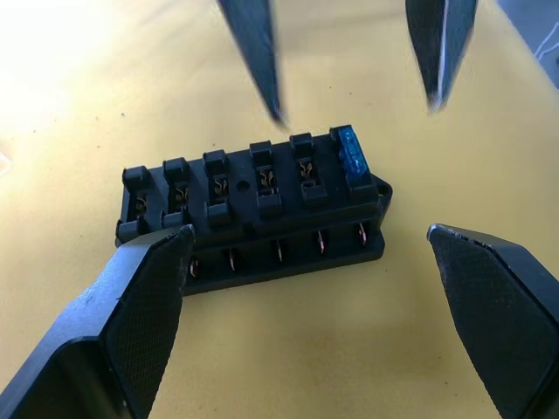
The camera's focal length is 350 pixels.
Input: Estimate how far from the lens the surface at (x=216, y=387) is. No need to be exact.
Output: Its depth is about 4 in.
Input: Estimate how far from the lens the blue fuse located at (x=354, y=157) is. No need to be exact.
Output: Its depth is about 5 in.
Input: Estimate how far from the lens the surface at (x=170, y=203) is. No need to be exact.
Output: Its depth is about 5 in.
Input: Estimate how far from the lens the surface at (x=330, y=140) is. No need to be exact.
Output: Its depth is about 5 in.
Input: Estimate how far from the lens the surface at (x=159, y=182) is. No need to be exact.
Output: Its depth is about 5 in.
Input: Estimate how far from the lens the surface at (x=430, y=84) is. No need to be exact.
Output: Its depth is about 4 in.
